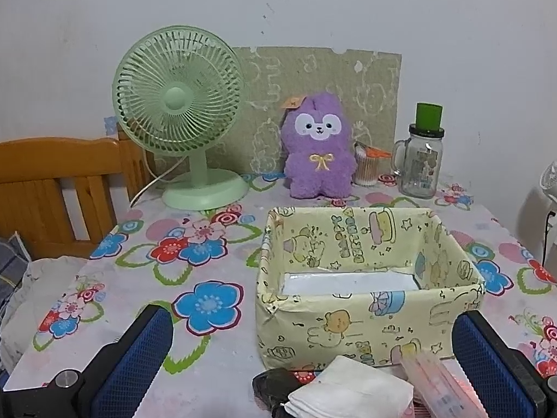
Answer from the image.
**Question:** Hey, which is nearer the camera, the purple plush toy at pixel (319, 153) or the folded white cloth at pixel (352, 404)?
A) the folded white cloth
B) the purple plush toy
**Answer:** A

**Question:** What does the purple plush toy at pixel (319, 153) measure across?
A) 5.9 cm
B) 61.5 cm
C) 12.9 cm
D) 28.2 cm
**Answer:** C

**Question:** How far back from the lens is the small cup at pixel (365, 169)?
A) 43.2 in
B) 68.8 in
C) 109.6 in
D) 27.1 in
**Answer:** D

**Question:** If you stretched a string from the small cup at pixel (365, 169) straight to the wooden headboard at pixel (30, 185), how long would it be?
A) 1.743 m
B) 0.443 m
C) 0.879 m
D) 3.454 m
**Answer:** C

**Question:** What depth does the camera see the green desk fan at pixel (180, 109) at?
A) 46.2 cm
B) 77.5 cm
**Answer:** A

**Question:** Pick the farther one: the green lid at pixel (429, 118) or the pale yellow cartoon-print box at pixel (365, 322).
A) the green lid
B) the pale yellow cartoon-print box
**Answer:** A

